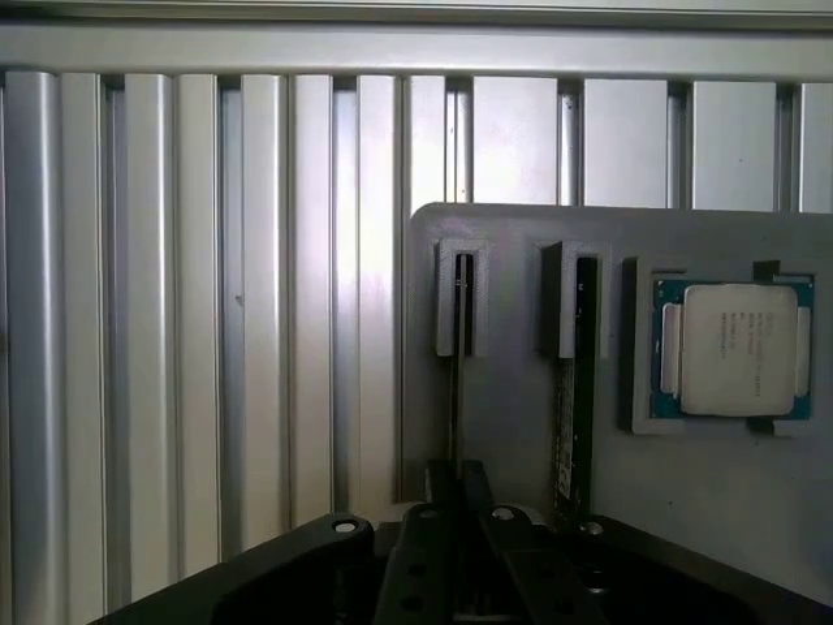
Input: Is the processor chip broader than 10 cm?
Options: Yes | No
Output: No
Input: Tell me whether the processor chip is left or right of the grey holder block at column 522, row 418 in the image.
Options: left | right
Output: right
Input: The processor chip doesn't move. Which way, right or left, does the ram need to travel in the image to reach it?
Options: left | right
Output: right
